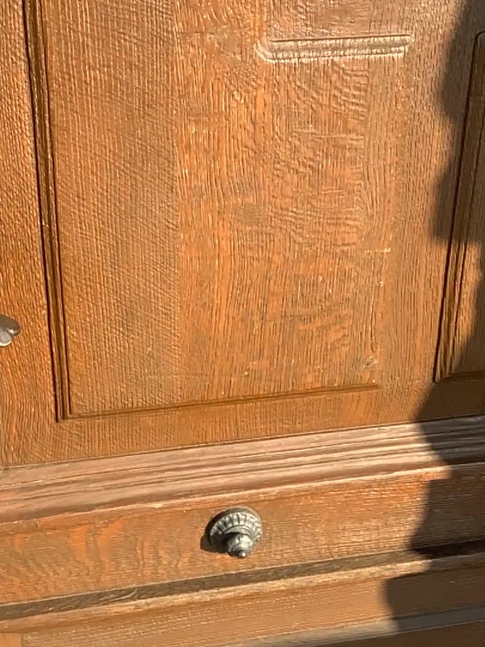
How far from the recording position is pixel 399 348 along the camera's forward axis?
107 centimetres

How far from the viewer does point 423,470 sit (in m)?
1.11

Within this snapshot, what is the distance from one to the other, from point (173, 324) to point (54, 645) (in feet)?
1.37

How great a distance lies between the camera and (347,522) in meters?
1.16

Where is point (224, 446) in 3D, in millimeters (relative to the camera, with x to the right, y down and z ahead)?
(-19, 131, 1069)

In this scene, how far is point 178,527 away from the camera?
3.60ft

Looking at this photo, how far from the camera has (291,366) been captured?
40.7 inches

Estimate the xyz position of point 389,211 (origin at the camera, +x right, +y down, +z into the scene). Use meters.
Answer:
(0.14, -0.11, 0.99)

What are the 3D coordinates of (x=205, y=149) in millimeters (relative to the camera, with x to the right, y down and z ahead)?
(-33, -158, 911)

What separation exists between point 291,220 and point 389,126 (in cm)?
13

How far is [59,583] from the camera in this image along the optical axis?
1.09 meters

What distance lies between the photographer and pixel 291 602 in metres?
1.20

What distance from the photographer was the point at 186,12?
0.85m

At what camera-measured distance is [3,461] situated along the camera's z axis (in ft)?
3.38
